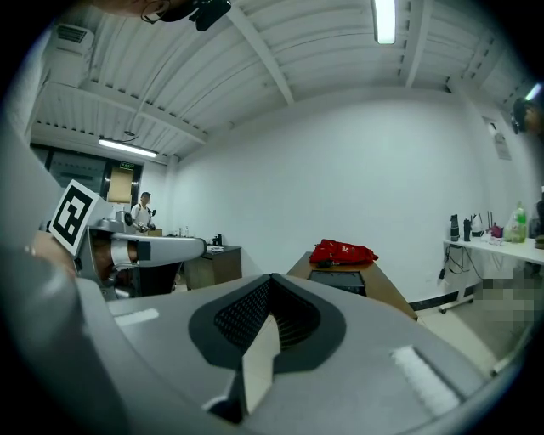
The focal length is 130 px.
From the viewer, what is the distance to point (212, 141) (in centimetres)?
224.4

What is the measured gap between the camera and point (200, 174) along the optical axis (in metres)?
2.31

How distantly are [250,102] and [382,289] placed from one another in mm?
2506

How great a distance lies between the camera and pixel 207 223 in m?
2.10

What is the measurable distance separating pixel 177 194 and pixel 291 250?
307.8cm

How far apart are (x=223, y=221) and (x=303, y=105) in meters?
2.04

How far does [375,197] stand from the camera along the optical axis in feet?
3.46

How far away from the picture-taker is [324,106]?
4.229ft

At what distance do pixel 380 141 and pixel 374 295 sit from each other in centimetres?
146.4

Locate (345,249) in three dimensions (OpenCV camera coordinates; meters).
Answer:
(0.587, 0.275, 0.939)

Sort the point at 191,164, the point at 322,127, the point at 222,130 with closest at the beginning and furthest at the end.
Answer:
the point at 322,127 → the point at 222,130 → the point at 191,164

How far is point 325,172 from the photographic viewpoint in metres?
1.28

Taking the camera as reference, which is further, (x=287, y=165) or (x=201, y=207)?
(x=201, y=207)

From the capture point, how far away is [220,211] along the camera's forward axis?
77.13 inches

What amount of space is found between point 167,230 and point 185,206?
1.00 m

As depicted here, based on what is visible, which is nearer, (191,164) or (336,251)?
(336,251)

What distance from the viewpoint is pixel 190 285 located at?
159.3 cm

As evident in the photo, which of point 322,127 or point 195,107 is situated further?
point 195,107

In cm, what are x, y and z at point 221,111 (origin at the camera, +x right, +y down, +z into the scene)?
(-86.0, -173.9, 172.5)

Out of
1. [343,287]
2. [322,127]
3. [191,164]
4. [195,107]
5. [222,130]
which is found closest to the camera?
[343,287]

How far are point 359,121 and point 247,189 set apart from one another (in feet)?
5.34

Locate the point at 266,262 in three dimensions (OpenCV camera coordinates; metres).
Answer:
(-0.079, 0.596, 1.546)

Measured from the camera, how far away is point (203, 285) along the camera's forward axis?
1.43m
